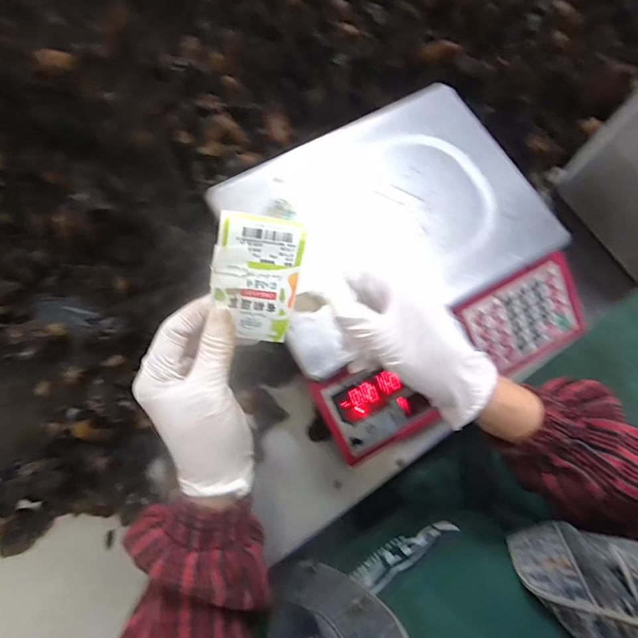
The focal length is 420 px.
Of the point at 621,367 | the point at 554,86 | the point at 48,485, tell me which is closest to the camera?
the point at 48,485

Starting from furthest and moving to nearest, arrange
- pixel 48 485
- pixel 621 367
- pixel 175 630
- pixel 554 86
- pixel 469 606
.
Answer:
pixel 621 367, pixel 554 86, pixel 48 485, pixel 175 630, pixel 469 606

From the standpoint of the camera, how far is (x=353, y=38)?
1.517 feet

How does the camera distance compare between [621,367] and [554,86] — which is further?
[621,367]

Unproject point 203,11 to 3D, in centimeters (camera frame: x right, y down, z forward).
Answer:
(-13.3, -35.3, 48.6)

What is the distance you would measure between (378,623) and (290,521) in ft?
0.624

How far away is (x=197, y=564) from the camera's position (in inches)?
10.44

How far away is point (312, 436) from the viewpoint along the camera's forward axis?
462 mm

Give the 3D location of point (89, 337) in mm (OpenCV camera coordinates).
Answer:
(-251, 21, 462)

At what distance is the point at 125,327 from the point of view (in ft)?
1.554

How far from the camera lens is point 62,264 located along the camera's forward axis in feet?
1.610

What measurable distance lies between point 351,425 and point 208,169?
1.030 feet

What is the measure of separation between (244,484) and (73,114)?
0.452 metres

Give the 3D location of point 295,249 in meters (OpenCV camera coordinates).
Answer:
(-0.015, -0.044, 0.264)

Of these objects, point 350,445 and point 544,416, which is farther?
point 350,445

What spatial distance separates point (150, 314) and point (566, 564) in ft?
1.418

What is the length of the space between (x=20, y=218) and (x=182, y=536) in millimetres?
427

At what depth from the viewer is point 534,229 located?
0.429 metres

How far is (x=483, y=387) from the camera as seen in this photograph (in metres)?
0.272

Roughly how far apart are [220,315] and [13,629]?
394mm

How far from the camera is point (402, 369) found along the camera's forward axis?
0.895ft

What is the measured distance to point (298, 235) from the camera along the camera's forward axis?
26.2 centimetres
